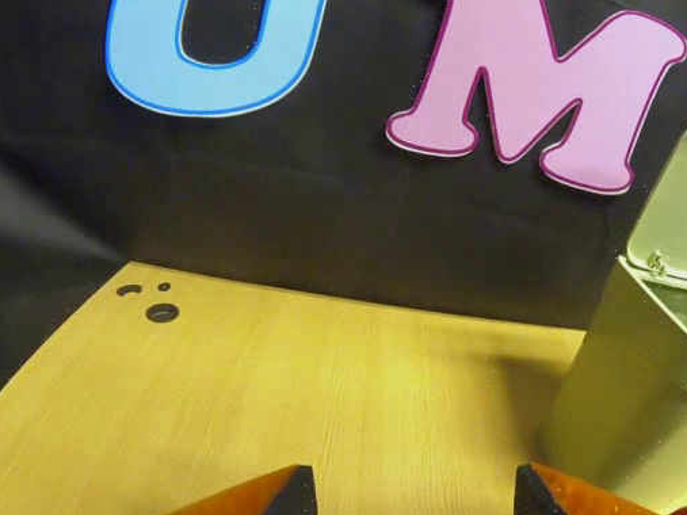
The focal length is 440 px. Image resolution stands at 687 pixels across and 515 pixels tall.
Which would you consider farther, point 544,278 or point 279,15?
point 544,278

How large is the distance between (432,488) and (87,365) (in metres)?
0.479

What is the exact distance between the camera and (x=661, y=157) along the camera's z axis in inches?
18.59

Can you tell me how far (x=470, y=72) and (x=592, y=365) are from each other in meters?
0.407

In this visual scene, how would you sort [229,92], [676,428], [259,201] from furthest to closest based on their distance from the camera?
[259,201] → [229,92] → [676,428]

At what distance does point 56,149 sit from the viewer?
0.562m

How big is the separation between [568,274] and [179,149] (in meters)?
0.616

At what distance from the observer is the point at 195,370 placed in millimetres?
541

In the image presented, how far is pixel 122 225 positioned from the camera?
0.665 metres

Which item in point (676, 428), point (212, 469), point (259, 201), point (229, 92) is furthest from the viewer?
point (259, 201)

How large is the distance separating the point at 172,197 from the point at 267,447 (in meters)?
0.422

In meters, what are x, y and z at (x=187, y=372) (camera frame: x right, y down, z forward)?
(-0.212, 0.167, 0.535)

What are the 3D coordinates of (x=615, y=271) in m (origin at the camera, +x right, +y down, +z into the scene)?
(0.277, 0.013, 0.381)

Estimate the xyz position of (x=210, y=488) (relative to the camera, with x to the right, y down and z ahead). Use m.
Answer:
(-0.146, 0.261, 0.371)

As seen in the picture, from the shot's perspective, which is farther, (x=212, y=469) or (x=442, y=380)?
(x=442, y=380)

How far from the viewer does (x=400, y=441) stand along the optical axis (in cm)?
46.6

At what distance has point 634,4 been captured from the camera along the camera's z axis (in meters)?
0.366

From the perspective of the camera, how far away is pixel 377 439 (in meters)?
0.464

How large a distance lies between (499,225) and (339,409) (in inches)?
14.11

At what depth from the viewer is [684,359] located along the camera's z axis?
0.802 ft

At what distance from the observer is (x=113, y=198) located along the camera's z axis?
62.7 centimetres

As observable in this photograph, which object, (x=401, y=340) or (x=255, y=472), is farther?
(x=401, y=340)

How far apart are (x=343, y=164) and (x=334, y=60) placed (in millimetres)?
156
